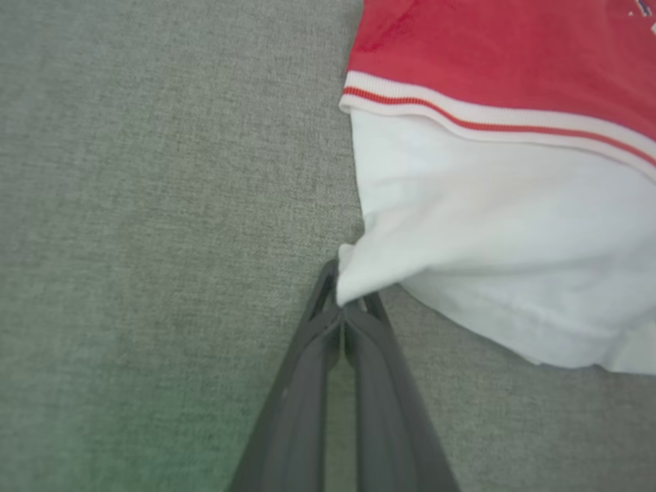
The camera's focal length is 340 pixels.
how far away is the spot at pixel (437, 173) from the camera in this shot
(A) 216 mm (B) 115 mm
B

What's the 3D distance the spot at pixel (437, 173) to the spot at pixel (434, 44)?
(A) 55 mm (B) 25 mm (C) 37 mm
A

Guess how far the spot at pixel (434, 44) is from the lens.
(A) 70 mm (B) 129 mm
B

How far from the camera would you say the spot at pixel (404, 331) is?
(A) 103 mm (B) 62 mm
A

